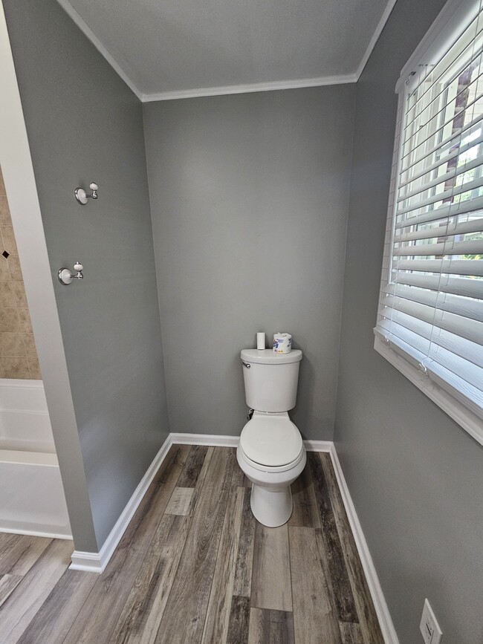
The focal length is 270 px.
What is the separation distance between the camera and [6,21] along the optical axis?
0.84m

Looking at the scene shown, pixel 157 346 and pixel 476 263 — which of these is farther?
pixel 157 346

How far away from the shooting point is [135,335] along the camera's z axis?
1612mm

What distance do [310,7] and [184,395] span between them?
2173 mm

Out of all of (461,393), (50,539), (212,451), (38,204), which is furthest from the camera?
(212,451)

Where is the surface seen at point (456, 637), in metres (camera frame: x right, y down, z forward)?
(0.51, 0.75, 0.65)

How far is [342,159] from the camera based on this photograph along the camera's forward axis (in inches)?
63.2

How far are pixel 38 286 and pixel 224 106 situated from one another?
4.76 feet

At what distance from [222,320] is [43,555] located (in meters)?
1.53

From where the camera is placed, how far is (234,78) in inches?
59.6

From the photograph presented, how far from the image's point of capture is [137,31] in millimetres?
1214

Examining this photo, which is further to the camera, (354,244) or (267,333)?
(267,333)

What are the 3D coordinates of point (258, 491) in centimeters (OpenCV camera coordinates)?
(9, 93, 150)

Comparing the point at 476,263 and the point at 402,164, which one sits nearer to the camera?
the point at 476,263

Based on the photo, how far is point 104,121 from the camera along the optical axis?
1314 mm

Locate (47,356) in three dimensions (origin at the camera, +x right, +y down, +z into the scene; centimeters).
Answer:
(-76, 14, 106)

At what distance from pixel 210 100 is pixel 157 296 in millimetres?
1237

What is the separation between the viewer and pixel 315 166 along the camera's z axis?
64.0 inches

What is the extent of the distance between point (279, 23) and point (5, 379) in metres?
2.68

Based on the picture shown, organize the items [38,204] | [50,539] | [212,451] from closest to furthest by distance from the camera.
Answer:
[38,204]
[50,539]
[212,451]

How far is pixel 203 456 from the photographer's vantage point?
201 centimetres

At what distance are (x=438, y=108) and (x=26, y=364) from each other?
2.65m

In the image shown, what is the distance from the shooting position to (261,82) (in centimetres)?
155
